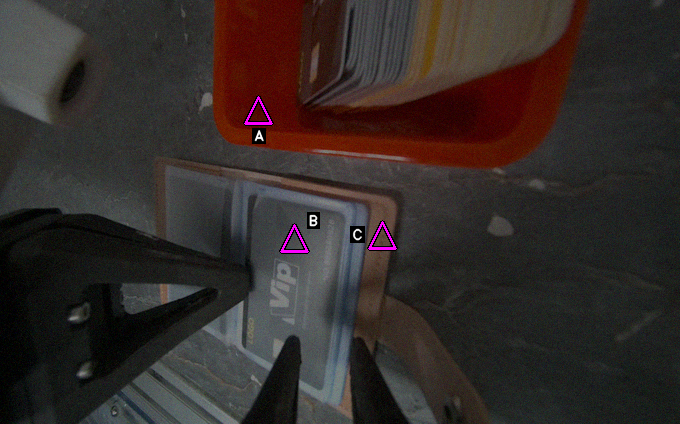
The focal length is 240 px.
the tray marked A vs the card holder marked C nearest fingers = The card holder
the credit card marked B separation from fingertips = 4.7 centimeters
